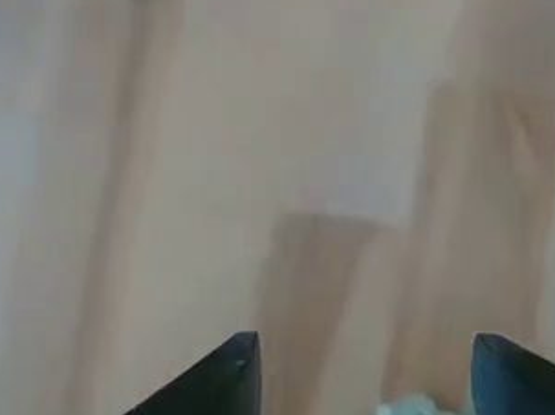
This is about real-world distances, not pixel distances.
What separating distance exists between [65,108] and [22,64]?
0.023 meters

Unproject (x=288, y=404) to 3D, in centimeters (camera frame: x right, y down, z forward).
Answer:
(0.4, 6.2, 18.2)

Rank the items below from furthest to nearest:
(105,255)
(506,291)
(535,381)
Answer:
(105,255), (506,291), (535,381)

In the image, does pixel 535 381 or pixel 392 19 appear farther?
pixel 392 19

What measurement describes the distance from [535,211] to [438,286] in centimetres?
3.9

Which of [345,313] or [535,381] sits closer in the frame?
[535,381]

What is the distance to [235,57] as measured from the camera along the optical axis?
20.5 centimetres

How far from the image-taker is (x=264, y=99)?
20.1 centimetres

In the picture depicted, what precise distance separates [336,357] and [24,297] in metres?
0.106

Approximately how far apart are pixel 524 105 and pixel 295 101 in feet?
0.242

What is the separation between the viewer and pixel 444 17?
197 mm

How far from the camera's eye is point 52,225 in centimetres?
20.4

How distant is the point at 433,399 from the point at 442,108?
9.3 cm

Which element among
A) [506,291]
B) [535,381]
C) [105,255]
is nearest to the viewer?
[535,381]

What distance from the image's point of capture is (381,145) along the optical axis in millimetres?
193

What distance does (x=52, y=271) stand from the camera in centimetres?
20.1

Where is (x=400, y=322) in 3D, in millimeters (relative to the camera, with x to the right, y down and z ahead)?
(39, 36, 182)

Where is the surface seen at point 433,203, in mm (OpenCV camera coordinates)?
(50, -1, 187)

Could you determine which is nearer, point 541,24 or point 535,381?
point 535,381

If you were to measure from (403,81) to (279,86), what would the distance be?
41 millimetres

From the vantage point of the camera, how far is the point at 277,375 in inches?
7.26

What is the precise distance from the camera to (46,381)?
0.195 meters

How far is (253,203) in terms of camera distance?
0.196 m
